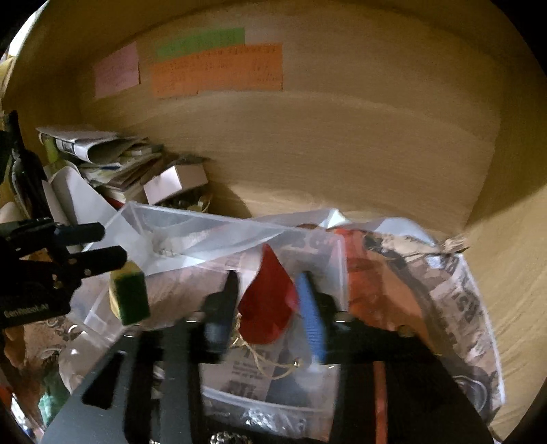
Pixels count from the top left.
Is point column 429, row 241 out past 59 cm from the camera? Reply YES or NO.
NO
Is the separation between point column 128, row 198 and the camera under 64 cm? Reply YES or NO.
YES
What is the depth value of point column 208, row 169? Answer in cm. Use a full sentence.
Looking through the camera, point column 208, row 169 is about 31 cm away.
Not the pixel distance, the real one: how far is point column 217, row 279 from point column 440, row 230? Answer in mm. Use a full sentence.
The distance from point column 217, row 279 to point column 440, row 230 is 341 mm.
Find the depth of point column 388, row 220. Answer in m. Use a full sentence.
The estimated depth of point column 388, row 220 from the camera is 0.27 m.
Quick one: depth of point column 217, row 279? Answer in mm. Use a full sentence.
Point column 217, row 279 is at a depth of 241 mm.
